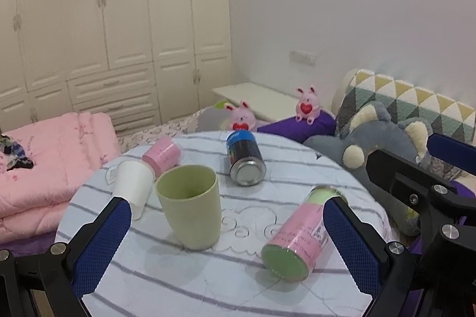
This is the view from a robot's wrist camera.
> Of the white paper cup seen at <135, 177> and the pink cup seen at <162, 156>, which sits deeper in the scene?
pink cup
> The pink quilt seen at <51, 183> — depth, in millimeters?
666
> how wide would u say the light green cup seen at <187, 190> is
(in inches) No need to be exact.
3
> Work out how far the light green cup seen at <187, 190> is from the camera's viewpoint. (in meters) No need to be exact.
0.32
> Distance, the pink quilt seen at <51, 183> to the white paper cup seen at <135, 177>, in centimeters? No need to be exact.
59
